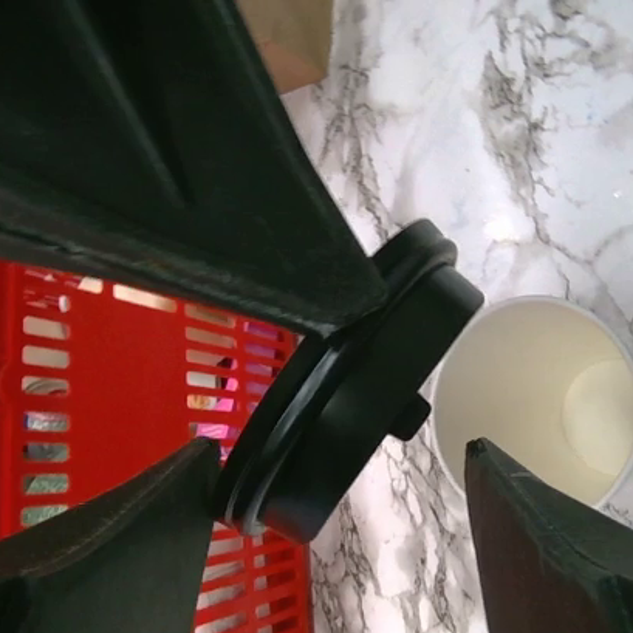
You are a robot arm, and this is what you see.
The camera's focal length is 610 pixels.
Aligning the TCP with the red basket @ [82, 378] requires a shift to the left.
In the pointing direction, the distance still to close between the jaws and the red basket @ [82, 378] is 12.8cm.
The sideways correction needed to align the end effector with the cup is 9.1cm to the right.
Along where the gripper points, the separation between its tips and the cup is 11.2cm.
